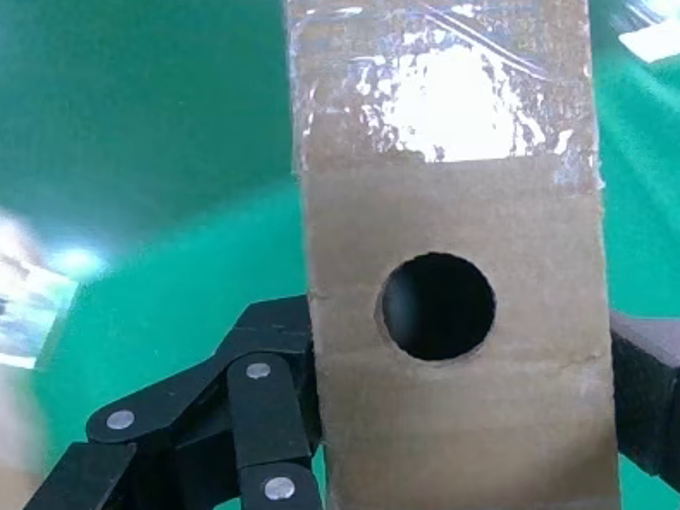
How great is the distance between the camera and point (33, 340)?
0.538 meters

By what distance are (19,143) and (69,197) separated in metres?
0.058

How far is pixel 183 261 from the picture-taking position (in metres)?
0.568

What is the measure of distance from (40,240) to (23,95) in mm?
120

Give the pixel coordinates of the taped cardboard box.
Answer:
(445, 100)

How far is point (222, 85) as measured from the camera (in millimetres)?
626

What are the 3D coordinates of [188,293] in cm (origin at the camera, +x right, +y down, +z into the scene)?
(-11.1, 2.9, 56.3)

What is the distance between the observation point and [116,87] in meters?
0.617

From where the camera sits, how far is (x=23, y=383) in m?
0.528

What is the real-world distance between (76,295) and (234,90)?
0.209 m

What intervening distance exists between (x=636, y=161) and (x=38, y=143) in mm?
494

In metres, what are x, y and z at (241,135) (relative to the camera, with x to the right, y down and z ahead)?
(-0.079, -0.097, 0.616)

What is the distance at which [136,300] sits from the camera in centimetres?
55.6

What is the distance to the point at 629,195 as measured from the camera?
63.5 centimetres

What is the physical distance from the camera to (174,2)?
0.635 m
